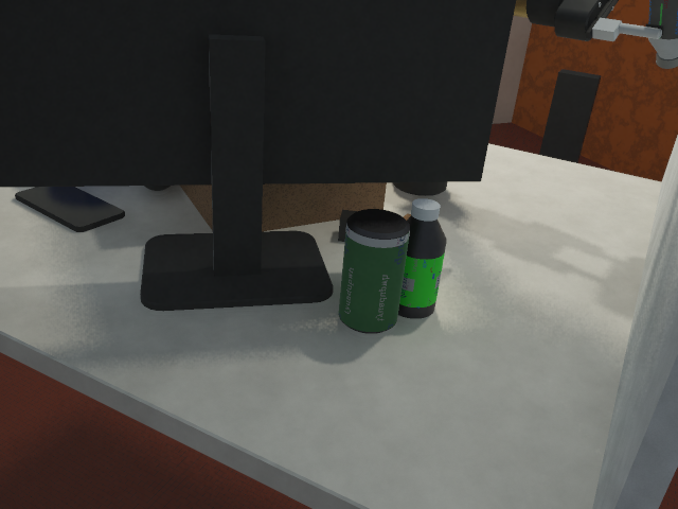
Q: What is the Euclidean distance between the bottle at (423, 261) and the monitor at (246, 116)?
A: A string stretched from the bottle at (423, 261) to the monitor at (246, 116) would measure 24.3 cm.
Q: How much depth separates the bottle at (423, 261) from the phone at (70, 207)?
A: In this image, the phone at (70, 207) is behind the bottle at (423, 261) by roughly 20.2 cm.
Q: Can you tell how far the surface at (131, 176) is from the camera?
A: The distance between the lens and the surface at (131, 176) is 69.9 cm.
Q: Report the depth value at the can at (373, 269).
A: The camera is separated from the can at (373, 269) by 64.7 cm.
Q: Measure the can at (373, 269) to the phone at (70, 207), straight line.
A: The real-world distance between the can at (373, 269) and the phone at (70, 207) is approximately 48.2 cm.
